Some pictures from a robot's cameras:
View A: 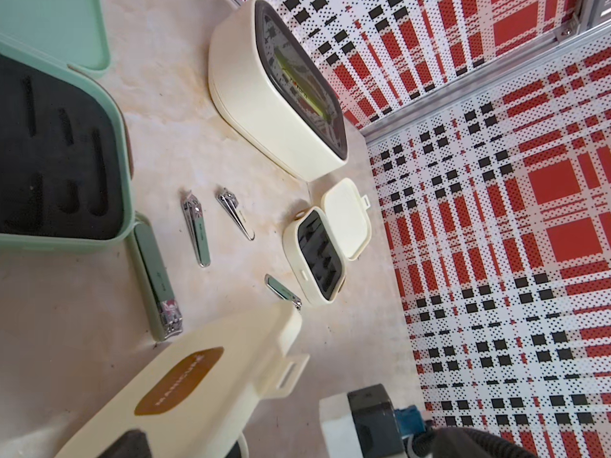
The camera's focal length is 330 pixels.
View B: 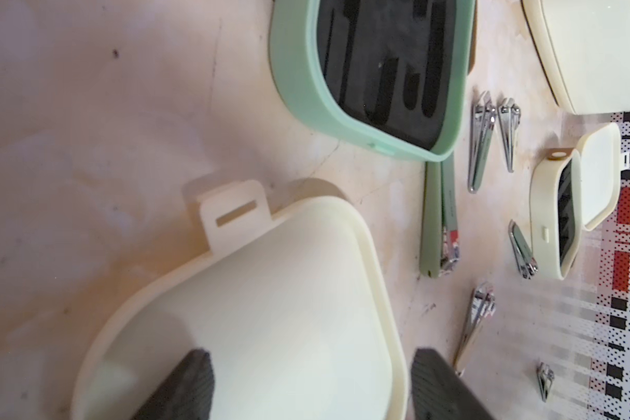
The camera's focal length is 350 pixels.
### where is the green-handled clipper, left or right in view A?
Left

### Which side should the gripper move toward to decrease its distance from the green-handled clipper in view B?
Right

